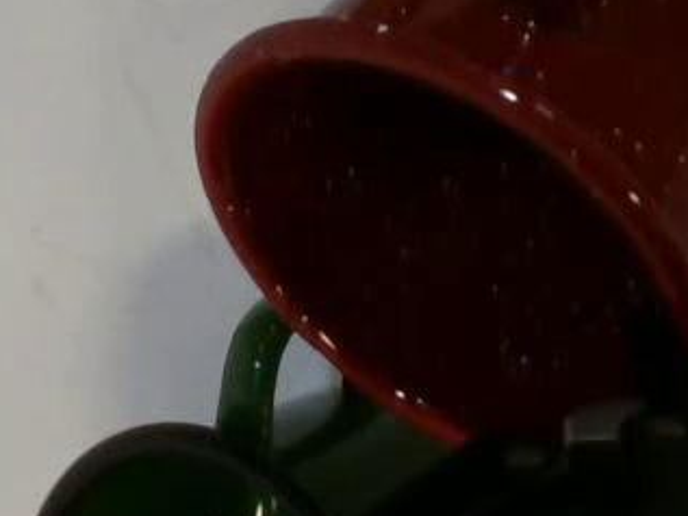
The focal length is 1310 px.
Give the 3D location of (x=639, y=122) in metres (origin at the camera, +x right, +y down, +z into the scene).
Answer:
(0.038, -0.017, 0.165)

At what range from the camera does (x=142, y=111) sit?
36.0 cm

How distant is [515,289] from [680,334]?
0.067m

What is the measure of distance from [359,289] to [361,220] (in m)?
0.012

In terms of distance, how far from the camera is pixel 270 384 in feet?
0.893

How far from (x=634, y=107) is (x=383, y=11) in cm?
3.5

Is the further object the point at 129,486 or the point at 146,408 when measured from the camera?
the point at 146,408

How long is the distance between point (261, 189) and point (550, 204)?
5.6 cm

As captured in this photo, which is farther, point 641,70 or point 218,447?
point 218,447

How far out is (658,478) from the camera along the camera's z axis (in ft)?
0.394

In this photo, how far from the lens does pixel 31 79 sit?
0.379 m

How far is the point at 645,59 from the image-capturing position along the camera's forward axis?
0.168 m

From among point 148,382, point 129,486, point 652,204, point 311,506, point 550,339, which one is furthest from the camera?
point 148,382

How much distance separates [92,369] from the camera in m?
0.379

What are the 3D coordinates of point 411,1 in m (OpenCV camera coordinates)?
(0.009, -0.033, 0.168)

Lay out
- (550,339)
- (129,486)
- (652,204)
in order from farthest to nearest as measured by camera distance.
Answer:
1. (129,486)
2. (550,339)
3. (652,204)

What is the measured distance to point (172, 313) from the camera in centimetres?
36.2

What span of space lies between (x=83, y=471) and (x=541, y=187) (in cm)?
11.3

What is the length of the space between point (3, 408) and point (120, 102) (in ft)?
0.328

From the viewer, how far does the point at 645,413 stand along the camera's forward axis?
0.463 feet

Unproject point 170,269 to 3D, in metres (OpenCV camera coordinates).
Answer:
(-0.046, 0.003, 0.361)

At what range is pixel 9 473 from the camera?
40.0 centimetres

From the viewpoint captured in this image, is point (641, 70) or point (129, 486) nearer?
point (641, 70)
